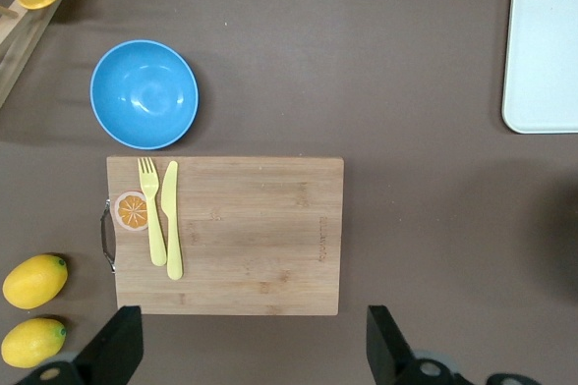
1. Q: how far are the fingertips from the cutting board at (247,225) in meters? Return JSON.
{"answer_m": 0.378}
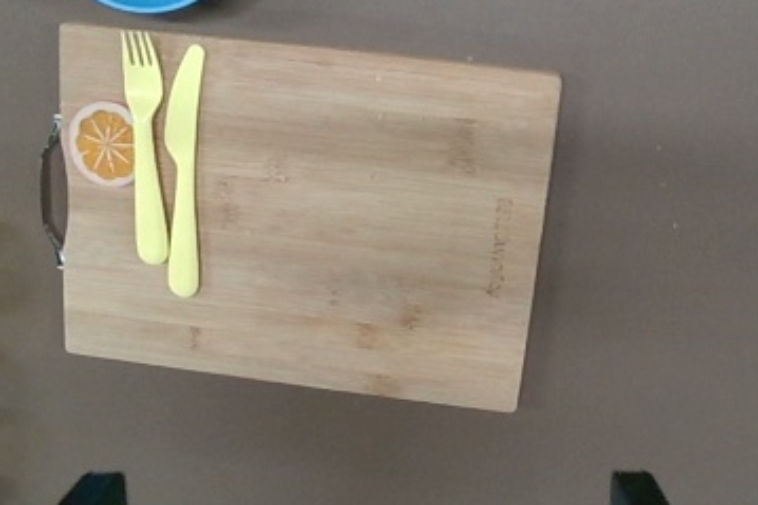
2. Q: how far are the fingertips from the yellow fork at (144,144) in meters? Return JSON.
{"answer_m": 0.422}
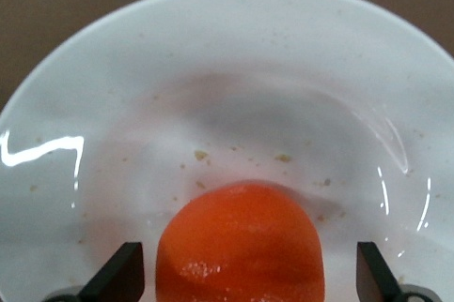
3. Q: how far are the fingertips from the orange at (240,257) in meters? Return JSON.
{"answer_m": 0.035}
